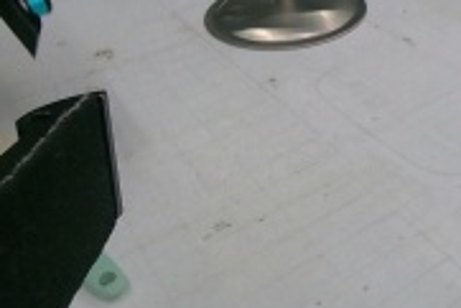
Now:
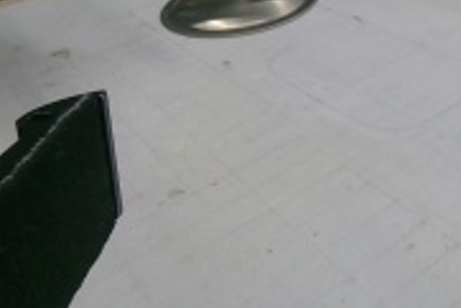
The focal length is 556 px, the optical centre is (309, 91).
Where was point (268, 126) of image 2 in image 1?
[316, 157]
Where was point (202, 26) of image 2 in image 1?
[247, 36]
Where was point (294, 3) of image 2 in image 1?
[342, 17]
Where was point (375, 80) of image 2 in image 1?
[426, 113]
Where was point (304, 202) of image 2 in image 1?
[353, 249]
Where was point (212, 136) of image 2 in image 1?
[258, 163]
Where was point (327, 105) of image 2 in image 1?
[376, 138]
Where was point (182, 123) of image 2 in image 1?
[227, 145]
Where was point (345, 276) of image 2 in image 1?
out of view
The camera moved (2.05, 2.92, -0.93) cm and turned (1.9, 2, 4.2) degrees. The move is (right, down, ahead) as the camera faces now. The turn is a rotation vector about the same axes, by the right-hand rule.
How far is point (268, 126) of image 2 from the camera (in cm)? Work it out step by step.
Match in image 1: (316, 157)
Lens distortion: small
Corrected for the turn = (316, 157) rotated by (-1.9, -2, -4.2) degrees = (302, 176)
Disparity in y = 176 - 126 = 50 px
Pixels from centre = 176 - 91 = 85 px
Depth = (focal length * move down - pixels from centre * move ahead) / disparity = (556 * 2.92 - 85 * (-0.93)) / 50 = (1623.52 - (-79.05)) / 50 = 1702.57 / 50 = 34.1 cm
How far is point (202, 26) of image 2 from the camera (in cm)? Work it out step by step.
Match in image 1: (247, 36)
Lens distortion: small
Corrected for the turn = (247, 36) rotated by (-1.9, -2, -4.2) degrees = (224, 60)
Disparity in y = 60 - 26 = 34 px
Pixels from centre = 60 - 91 = -31 px
Depth = (focal length * move down - pixels from centre * move ahead) / disparity = (556 * 2.92 - (-31) * (-0.93)) / 34 = (1623.52 - 28.83) / 34 = 1594.69 / 34 = 46.9 cm
